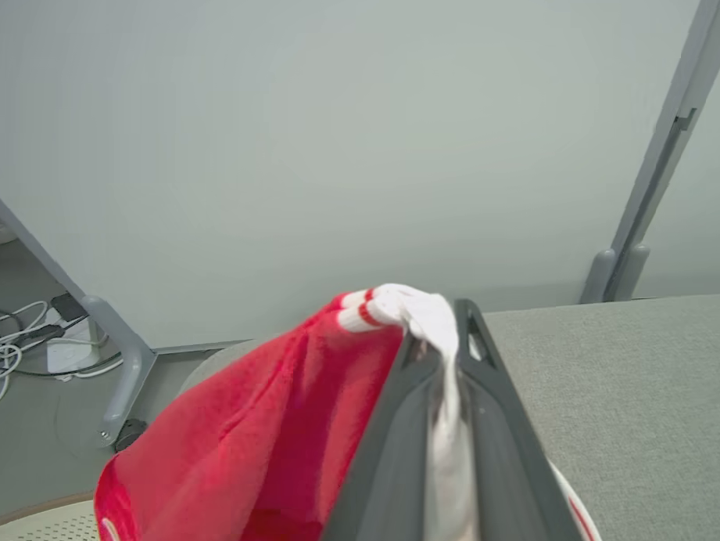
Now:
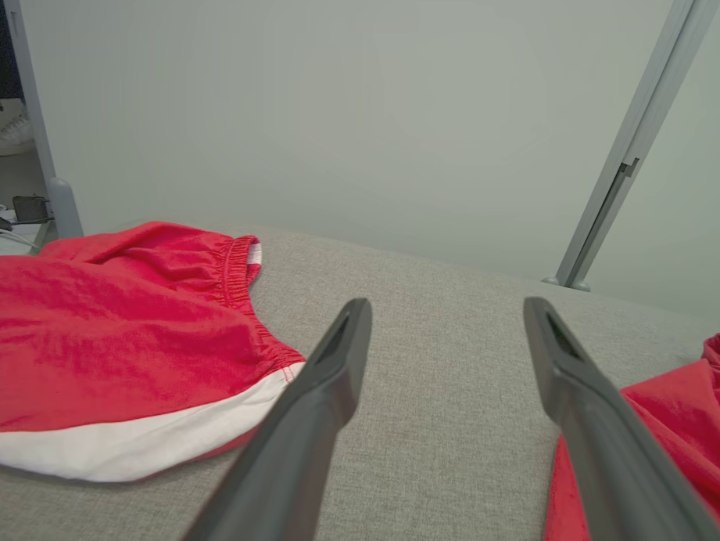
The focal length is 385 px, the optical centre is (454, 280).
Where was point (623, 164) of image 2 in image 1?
[678, 118]
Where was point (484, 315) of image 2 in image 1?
[588, 419]
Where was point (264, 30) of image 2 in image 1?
[229, 98]
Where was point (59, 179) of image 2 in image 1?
[90, 297]
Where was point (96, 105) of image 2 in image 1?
[90, 224]
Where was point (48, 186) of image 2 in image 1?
[81, 302]
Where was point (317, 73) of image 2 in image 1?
[304, 125]
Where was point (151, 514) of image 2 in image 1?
out of view
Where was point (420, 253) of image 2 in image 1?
[466, 264]
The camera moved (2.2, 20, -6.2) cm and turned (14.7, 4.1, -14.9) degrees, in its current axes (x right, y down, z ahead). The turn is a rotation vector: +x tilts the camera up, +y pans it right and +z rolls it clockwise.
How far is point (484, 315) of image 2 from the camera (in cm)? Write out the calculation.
In image 1: (588, 419)
Lens distortion: small
With the camera's turn undone = (588, 419) rotated by (-14.7, -4.1, 14.9) degrees = (517, 572)
Shift in y = 572 − 315 = 257 px
Pixels from centre = 572 − 280 = 292 px
Depth = (focal length × move down − pixels from centre × move ahead) / shift = (385 × 20 − 292 × (-6.2)) / 257 = (7700 − (-1810.4)) / 257 = 9510.4 / 257 = 37.0 cm
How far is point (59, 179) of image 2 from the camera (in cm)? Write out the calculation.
In image 1: (90, 297)
Lens distortion: too large to triangulate
Depth ≈ 66.0 cm
